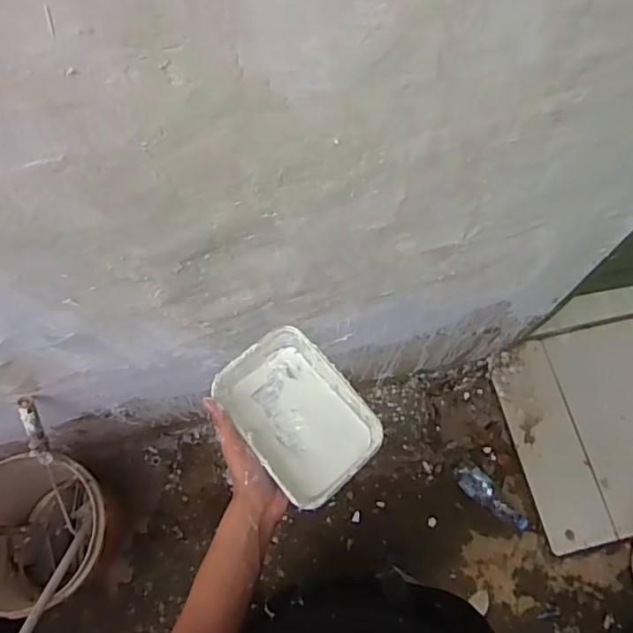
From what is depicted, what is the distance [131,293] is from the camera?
845 millimetres

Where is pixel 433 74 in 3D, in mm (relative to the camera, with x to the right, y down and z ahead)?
(118, -245, 569)

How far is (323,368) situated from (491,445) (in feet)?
4.20

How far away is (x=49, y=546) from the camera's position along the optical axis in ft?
4.79

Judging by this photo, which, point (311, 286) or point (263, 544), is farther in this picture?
point (311, 286)

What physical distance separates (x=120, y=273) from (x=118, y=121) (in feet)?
0.97

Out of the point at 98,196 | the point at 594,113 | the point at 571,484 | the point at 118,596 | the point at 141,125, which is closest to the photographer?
the point at 141,125

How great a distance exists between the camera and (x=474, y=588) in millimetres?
1574

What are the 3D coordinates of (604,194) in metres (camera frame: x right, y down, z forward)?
(0.479, -0.202, 0.935)

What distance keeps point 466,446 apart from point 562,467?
30.2cm

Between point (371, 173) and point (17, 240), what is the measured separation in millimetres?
434

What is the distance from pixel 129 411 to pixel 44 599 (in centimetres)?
42.7

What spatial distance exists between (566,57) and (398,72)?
192 millimetres

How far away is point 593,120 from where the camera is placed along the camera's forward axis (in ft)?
2.38

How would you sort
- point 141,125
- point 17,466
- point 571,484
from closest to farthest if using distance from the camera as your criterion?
point 141,125 → point 17,466 → point 571,484

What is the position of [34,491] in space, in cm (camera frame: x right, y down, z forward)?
(-76.1, 47.4, 151.9)

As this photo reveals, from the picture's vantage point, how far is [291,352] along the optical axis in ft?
2.14

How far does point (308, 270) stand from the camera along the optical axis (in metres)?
0.93

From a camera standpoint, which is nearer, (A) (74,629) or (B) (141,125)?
(B) (141,125)

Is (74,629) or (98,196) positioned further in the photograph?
(74,629)

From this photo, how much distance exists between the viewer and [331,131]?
0.61 meters

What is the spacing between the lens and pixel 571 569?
64.01 inches

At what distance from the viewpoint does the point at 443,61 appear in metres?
0.56
